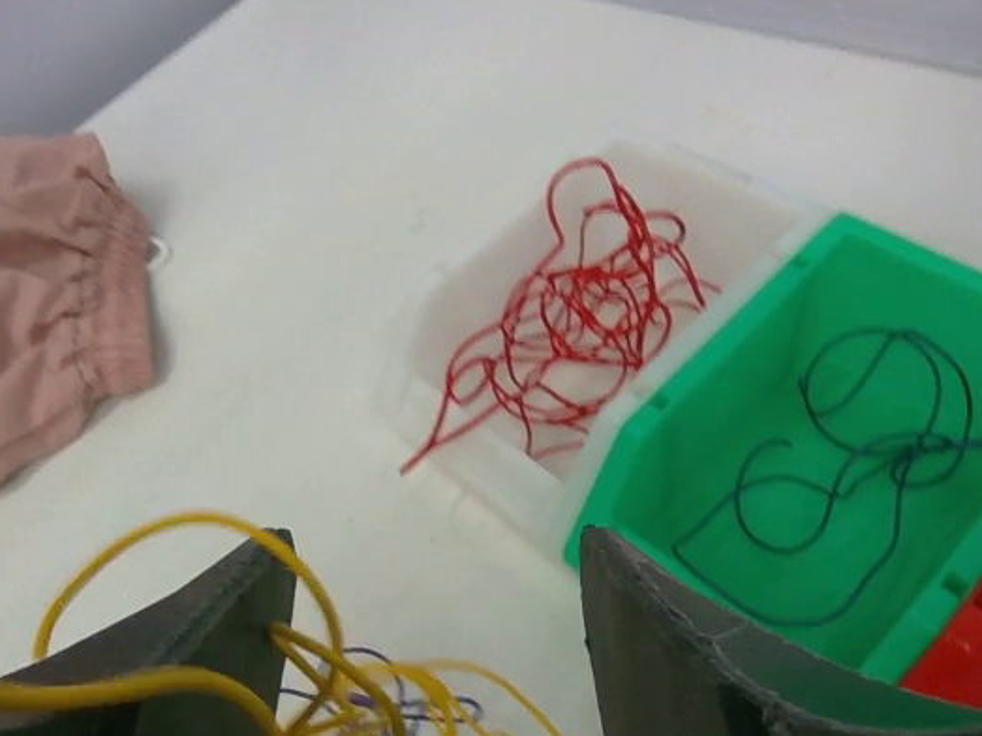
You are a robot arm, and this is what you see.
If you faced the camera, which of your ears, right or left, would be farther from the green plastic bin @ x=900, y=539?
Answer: right
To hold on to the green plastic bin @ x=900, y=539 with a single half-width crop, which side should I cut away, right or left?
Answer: left
